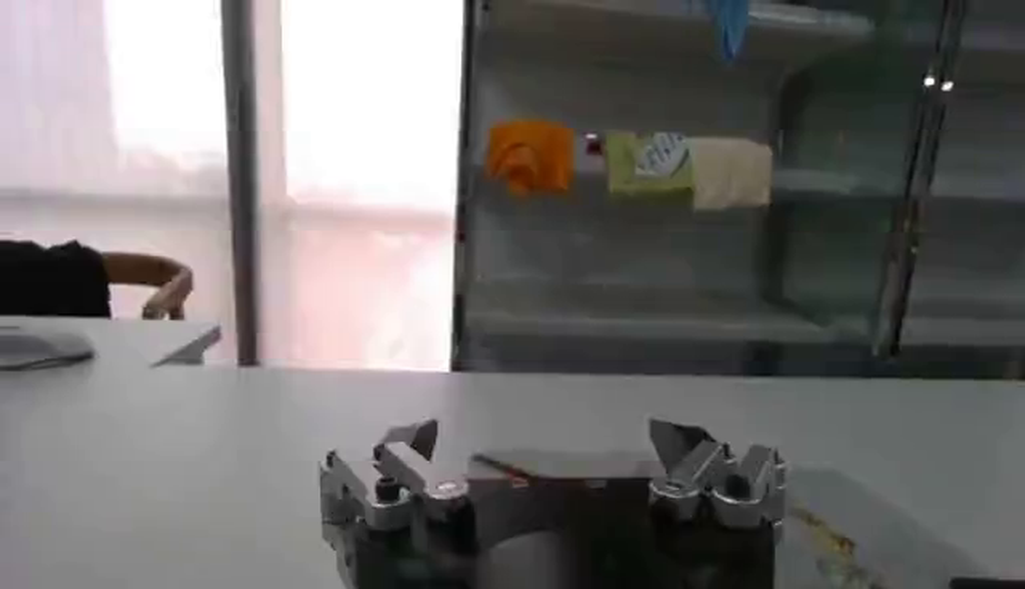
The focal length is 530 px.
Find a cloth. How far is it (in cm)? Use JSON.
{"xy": [532, 144], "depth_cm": 111.5}
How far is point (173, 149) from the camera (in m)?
1.649
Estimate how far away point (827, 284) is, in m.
1.352
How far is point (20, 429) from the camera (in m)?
0.458
